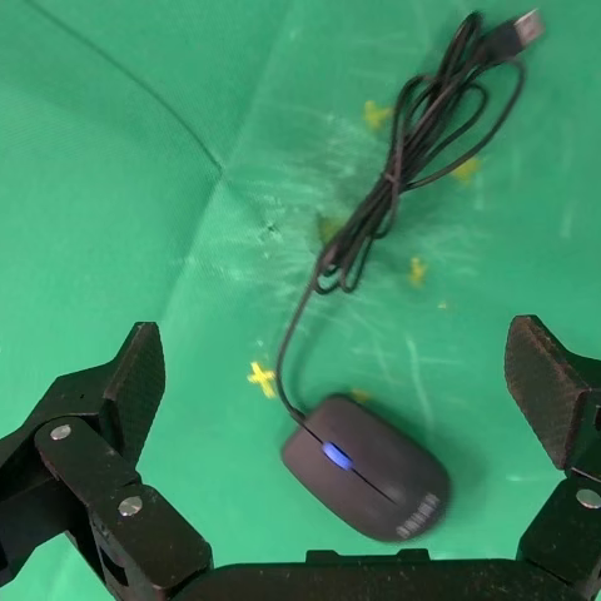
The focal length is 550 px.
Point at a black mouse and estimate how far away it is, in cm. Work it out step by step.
Position in the image: (366, 466)
Endpoints: (337, 515), (398, 430)
Apparent span = √((398 - 337)² + (515 - 430)²) = 105 px
True span ≈ 6.1 cm
Distance = focal length · true span / apparent span = 550 · 6.1 / 105 = 32.0 cm
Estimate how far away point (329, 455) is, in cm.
30.4
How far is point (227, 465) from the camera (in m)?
0.301
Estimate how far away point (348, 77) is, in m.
0.256
